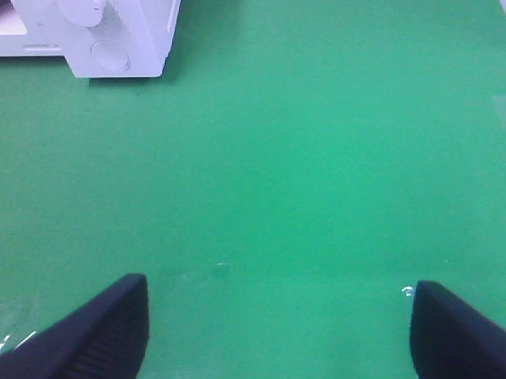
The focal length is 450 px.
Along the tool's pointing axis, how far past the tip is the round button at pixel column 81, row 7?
31.4 cm more.
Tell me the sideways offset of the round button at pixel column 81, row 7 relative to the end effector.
Maybe 16.4 cm left.
